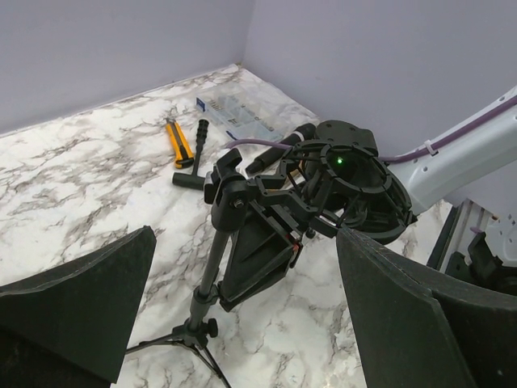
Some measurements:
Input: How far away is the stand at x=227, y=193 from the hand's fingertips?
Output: 10.0cm in a straight line.
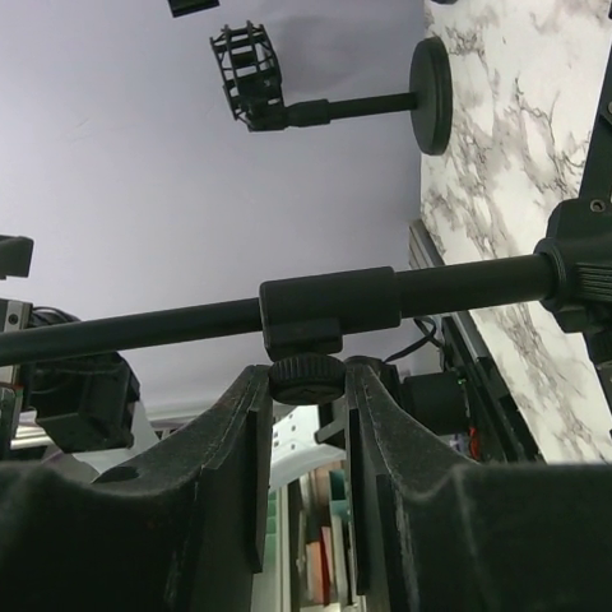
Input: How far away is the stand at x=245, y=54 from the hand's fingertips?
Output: 42.9cm in a straight line.
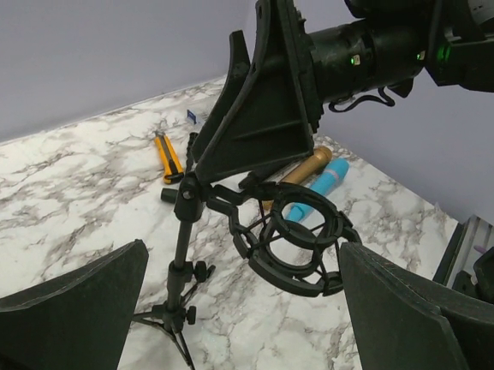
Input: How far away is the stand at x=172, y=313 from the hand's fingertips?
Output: 26.0cm in a straight line.
